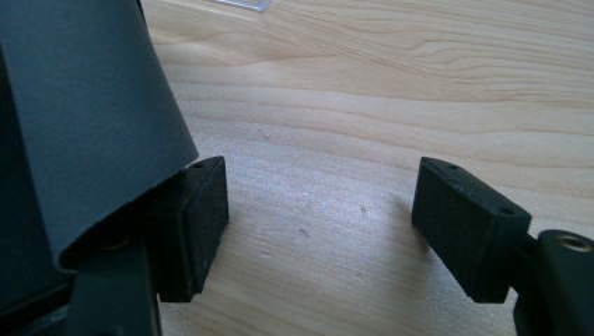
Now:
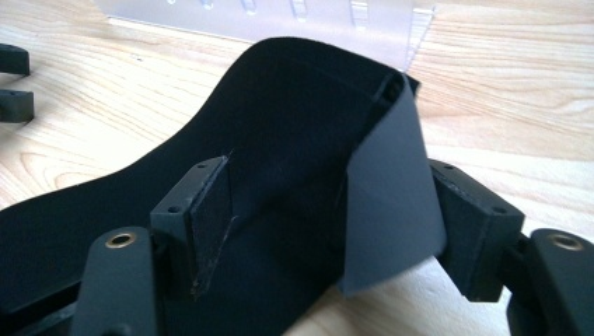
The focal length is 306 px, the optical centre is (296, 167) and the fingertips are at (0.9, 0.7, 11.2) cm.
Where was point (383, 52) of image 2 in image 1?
out of view
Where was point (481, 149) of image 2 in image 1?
[336, 91]
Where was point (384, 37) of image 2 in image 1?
out of view
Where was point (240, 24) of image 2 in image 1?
out of view
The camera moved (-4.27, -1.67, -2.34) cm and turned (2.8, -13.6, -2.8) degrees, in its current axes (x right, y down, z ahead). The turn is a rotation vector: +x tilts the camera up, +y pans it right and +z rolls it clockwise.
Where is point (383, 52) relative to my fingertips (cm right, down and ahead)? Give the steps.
Same point in image 1: out of view, so can't triangulate
Depth ≈ 18.7 cm
Right of the camera = (x - centre x) * depth / focal length = (383 - 296) * 18.7 / 306 = 5.3 cm
Down from the camera = (y - centre y) * depth / focal length = (52 - 167) * 18.7 / 306 = -7.0 cm
Offset = (right, down, depth) - fingertips = (5.3, -7.0, 18.7) - (0.9, 0.7, 11.2) = (4.4, -7.7, 7.5) cm
Is that point where the fingertips would close? no
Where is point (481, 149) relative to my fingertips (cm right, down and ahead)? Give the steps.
Same point in image 1: (336, 91)
Lens distortion: small
Corrected for the turn = (336, 91) rotated by (-2.8, 13.6, 2.8) degrees = (416, 106)
Shift in x = 416 - 481 = -65 px
Pixels from centre = 416 - 296 = 120 px
Depth = (focal length * move right - pixels from centre * move ahead) / shift = (306 * (-4.27) - 120 * (-2.34)) / (-65) = (-1306.62 - (-280.8)) / (-65) = -1025.82 / (-65) = 15.8 cm
Right of the camera = (x - centre x) * depth / focal length = (481 - 296) * 15.8 / 306 = 9.6 cm
Down from the camera = (y - centre y) * depth / focal length = (149 - 167) * 15.8 / 306 = -0.9 cm
Offset = (right, down, depth) - fingertips = (9.6, -0.9, 15.8) - (0.9, 0.7, 11.2) = (8.7, -1.6, 4.6) cm
Is that point where the fingertips would close? no
